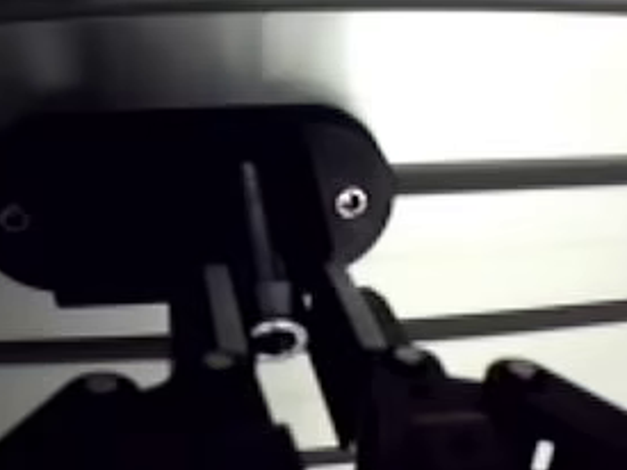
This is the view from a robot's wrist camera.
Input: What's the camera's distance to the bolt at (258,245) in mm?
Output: 187 millimeters
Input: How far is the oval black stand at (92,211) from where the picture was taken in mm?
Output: 198 millimeters
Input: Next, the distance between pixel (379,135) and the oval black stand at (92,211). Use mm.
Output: 73 millimeters
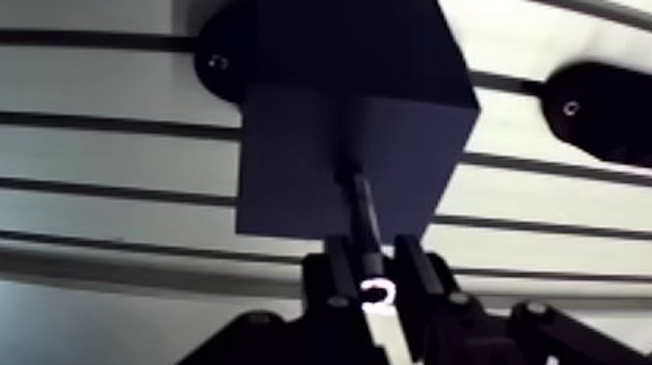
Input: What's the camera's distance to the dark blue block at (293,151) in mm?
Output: 199 millimeters
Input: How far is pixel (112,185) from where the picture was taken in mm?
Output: 317 millimeters
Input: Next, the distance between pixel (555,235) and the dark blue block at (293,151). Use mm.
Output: 231 millimeters
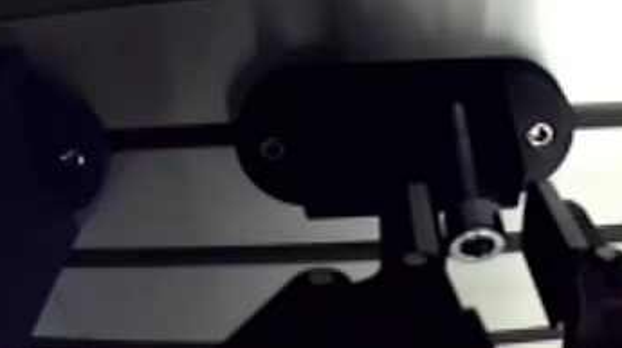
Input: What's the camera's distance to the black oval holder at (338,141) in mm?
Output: 203 millimeters
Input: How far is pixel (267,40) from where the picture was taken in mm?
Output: 203 millimeters
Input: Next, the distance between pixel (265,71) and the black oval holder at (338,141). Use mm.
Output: 31 millimeters
